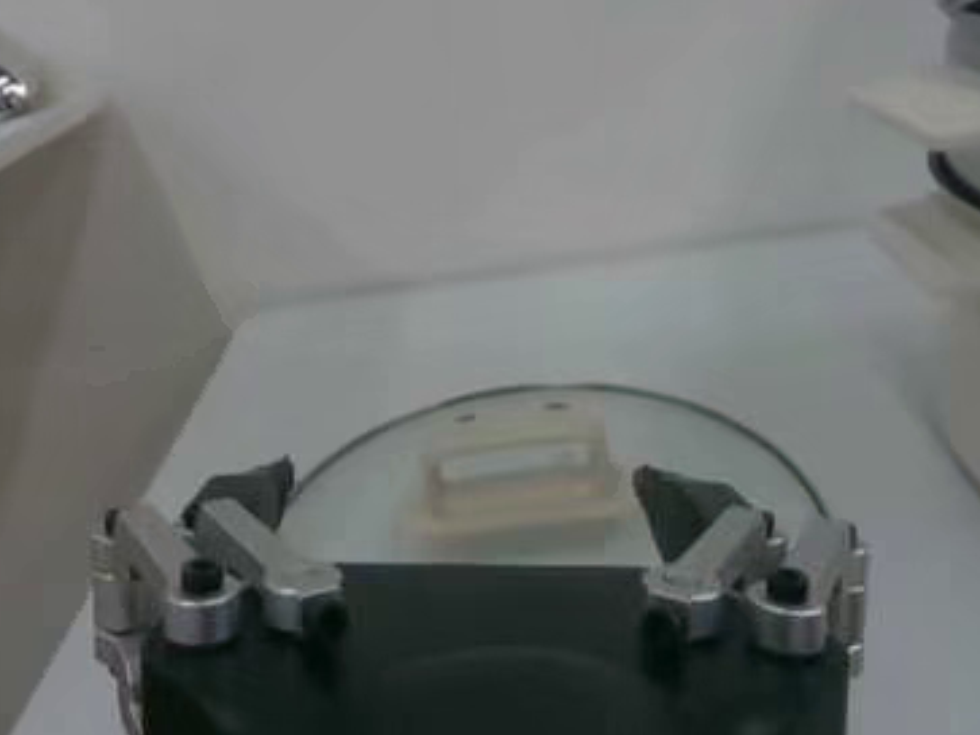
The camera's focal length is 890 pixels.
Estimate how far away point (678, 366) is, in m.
0.560
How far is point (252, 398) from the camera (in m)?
0.619
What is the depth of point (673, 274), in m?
0.672
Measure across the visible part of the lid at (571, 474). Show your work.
Real size ≈ 26.7 cm
Endpoints: (318, 470), (806, 479)
Apparent size = √((806 - 318)² + (479 - 470)²) = 488 px
